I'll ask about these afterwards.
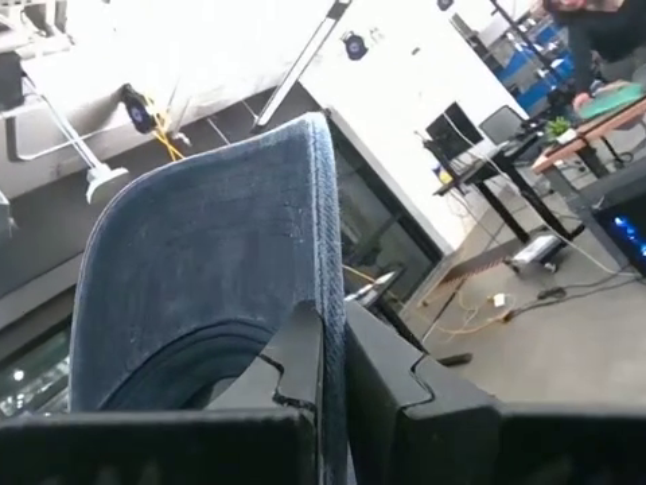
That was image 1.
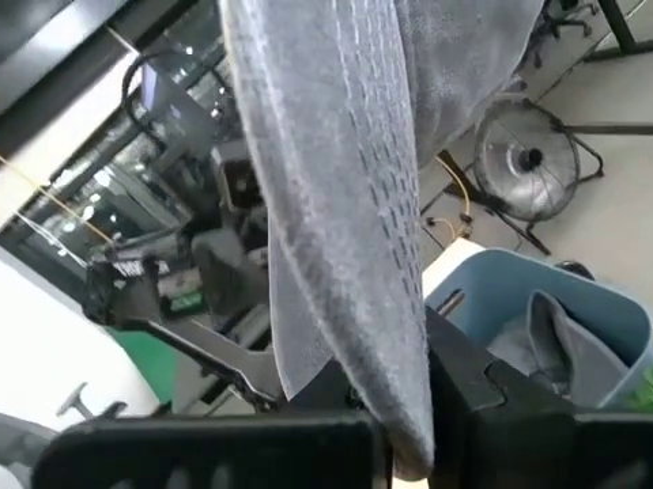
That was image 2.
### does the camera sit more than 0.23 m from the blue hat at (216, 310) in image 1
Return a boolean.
false

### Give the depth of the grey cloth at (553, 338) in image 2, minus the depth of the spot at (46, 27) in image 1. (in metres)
-1.623

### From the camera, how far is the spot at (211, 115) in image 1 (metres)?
4.869

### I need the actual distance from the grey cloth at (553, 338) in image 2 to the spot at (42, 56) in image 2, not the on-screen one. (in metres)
3.429

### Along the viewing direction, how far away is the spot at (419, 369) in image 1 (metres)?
0.071

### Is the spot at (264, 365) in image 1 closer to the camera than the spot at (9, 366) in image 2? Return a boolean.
true

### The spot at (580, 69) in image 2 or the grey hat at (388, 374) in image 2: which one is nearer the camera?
grey hat at (388, 374) in image 2

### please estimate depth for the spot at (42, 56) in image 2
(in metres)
2.912

